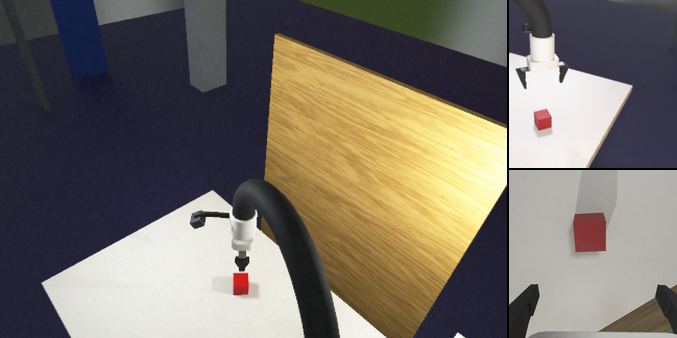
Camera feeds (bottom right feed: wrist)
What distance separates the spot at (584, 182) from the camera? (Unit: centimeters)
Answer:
27.6 cm.
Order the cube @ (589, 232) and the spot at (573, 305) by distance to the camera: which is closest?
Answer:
The cube @ (589, 232).
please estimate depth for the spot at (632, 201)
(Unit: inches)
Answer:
11.5 in.
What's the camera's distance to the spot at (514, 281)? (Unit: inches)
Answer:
14.1 in.
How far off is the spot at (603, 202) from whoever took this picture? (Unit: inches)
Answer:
11.5 in.
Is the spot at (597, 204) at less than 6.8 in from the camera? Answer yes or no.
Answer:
No.
